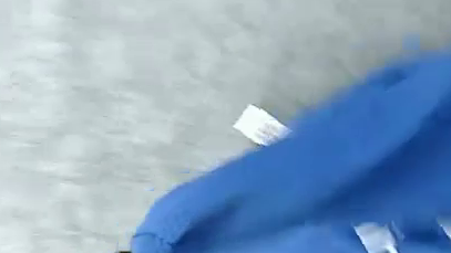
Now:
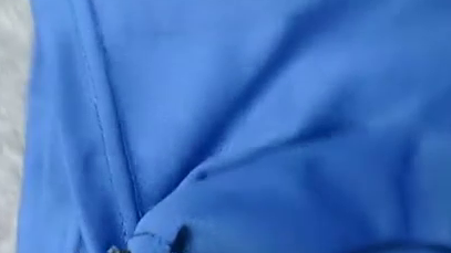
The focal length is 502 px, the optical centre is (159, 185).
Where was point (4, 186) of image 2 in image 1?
out of view
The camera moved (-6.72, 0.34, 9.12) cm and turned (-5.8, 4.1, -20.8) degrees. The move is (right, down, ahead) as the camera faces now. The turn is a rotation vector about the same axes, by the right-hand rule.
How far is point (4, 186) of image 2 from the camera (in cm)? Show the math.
In image 1: out of view, so can't triangulate
Depth ≈ 17.4 cm
